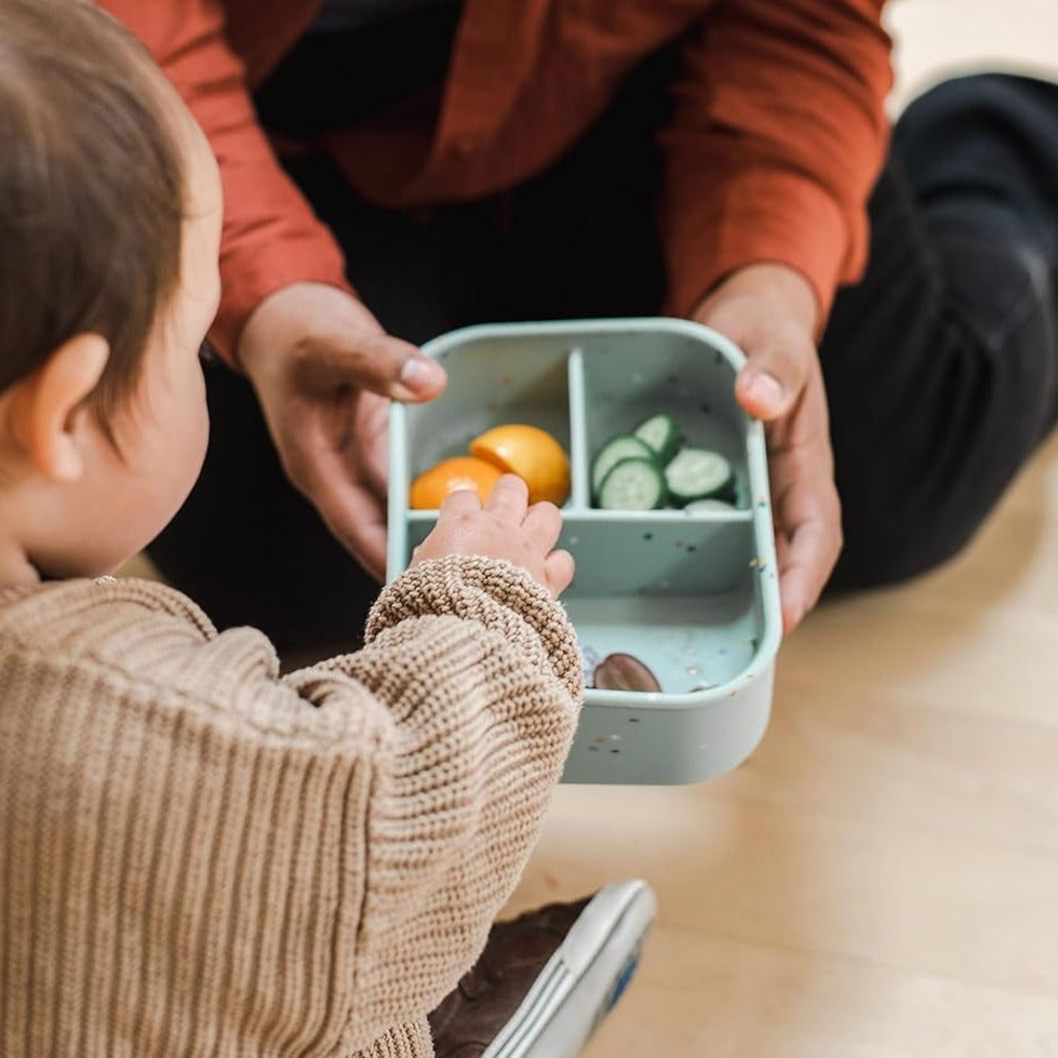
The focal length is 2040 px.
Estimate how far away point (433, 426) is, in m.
0.907
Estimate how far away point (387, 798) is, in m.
0.684
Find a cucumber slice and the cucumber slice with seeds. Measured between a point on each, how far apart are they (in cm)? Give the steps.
Cucumber slice: pixel (633, 486), depth ≈ 87.9 cm
Cucumber slice with seeds: pixel (698, 476), depth ≈ 88.5 cm
Gap in the image plane ≈ 2.9 cm
Depth gap = 88.5 − 87.9 = 0.6 cm
Straight-line distance = √(gap in the image plane² + depth gap²) = √(2.9² + 0.6²) = 3.0 cm
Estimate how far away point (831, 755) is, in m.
1.038
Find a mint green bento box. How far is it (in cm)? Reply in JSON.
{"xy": [628, 552], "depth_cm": 86.3}
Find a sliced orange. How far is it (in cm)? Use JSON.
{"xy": [527, 458], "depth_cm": 88.7}
